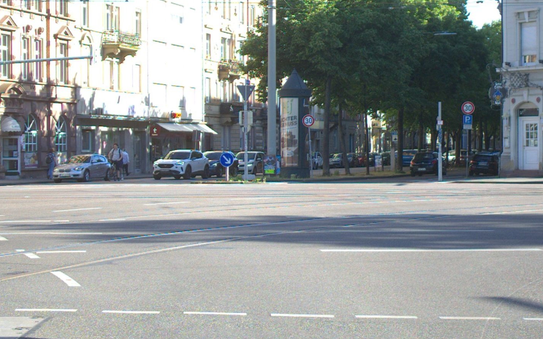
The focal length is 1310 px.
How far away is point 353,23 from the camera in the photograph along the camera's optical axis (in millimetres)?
66307

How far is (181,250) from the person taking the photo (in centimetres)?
1682

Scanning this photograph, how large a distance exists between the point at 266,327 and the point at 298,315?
0.84 metres

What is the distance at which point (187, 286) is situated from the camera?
1292cm

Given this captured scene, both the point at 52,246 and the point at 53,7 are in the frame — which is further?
the point at 53,7

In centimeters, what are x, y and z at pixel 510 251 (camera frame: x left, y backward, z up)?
(-313, -1722, -107)

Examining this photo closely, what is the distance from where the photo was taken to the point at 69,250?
658 inches

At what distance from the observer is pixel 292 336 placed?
9.93 metres

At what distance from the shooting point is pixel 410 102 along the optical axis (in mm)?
78849

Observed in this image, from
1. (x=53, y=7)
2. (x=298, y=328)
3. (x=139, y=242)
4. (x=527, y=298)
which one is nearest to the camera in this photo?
(x=298, y=328)

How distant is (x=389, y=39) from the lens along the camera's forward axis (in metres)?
68.7

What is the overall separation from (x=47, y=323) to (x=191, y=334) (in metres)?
1.14

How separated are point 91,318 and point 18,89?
58528mm

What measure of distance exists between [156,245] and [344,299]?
5713 millimetres

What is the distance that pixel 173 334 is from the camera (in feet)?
32.3

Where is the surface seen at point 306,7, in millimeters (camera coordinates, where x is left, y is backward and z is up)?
(-1834, -67784, 8354)

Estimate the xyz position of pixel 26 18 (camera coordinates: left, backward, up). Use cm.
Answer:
(1296, -6945, 792)

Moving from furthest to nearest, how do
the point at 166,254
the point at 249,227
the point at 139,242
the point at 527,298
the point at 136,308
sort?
1. the point at 249,227
2. the point at 139,242
3. the point at 166,254
4. the point at 527,298
5. the point at 136,308

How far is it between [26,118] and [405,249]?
5345 centimetres

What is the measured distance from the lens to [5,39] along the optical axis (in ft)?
221

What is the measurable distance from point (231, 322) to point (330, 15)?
185 feet

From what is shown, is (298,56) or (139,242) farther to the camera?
(298,56)

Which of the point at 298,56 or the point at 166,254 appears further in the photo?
the point at 298,56
